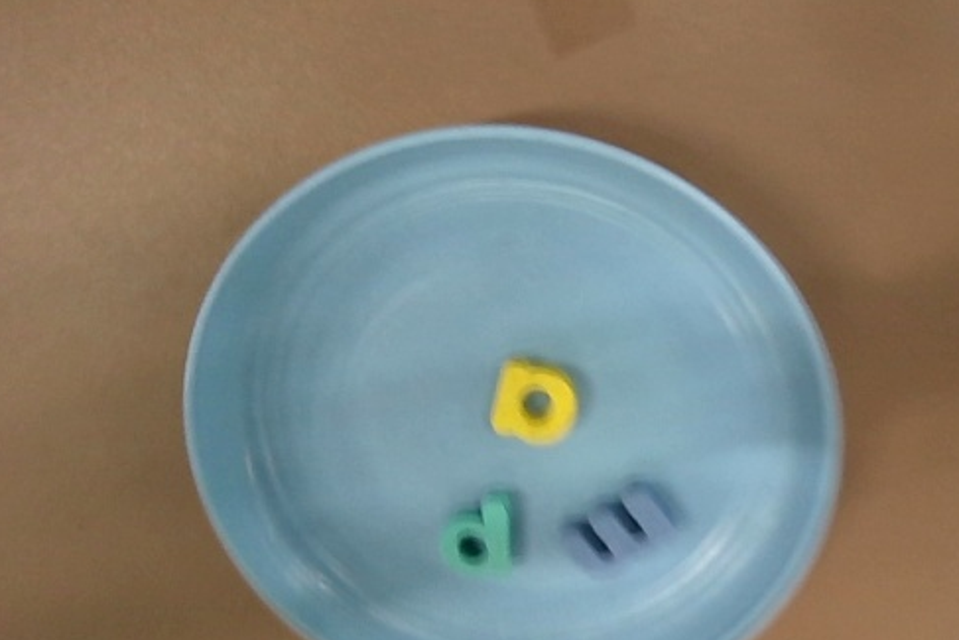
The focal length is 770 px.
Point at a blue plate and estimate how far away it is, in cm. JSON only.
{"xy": [339, 359], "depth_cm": 24.3}
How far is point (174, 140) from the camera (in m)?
0.22
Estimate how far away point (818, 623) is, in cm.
28.0
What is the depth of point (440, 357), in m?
0.24
